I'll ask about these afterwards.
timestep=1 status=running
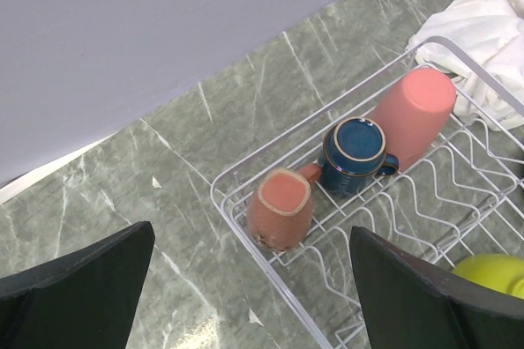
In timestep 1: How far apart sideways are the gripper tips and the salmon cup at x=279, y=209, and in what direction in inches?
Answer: 0.7 in right.
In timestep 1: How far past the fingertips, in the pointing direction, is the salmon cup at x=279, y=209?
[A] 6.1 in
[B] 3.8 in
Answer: B
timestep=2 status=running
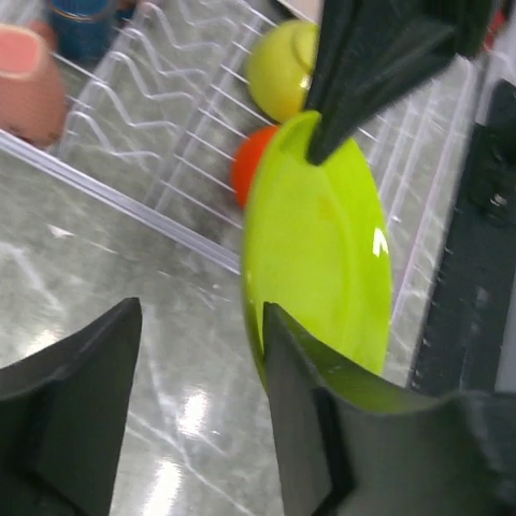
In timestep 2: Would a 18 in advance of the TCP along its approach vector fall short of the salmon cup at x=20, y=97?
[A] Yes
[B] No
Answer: B
